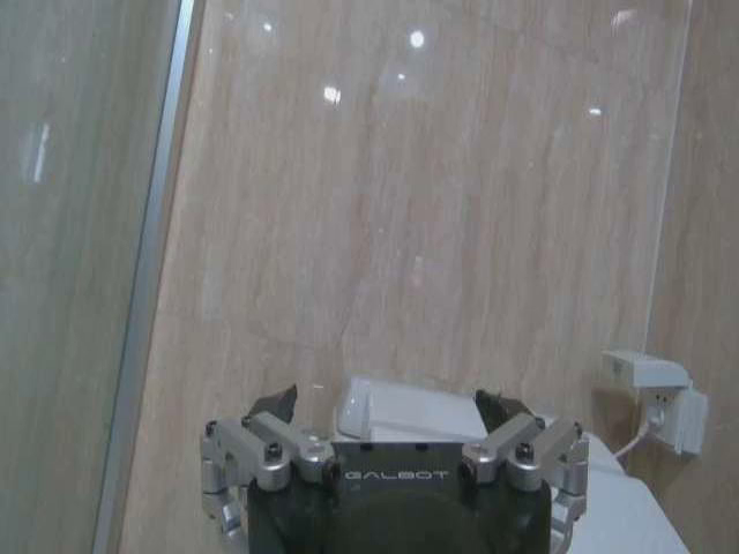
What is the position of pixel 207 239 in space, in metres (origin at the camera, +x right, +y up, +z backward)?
(-0.309, 0.060, -0.705)

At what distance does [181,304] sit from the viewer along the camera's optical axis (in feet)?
2.30

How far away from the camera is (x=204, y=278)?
0.70 m

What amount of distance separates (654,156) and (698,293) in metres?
0.23

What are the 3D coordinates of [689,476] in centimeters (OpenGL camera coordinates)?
(60.2, -27.5, -69.1)

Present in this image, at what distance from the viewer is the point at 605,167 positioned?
2.559 ft

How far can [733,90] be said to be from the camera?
28.74 inches

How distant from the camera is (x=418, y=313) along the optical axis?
750mm

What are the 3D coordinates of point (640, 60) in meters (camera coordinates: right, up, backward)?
(0.576, 0.355, -0.785)

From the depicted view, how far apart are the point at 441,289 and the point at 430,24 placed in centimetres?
40.5

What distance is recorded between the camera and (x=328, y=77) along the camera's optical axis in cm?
72.6

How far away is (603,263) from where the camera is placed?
2.538 feet

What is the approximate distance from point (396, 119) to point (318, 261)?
0.869ft

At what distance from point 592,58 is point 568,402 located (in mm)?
544

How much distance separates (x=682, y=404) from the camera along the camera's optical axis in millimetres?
714

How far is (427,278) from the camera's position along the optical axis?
757 mm

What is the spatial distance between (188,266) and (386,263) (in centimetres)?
37.5

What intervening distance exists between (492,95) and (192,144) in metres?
0.60
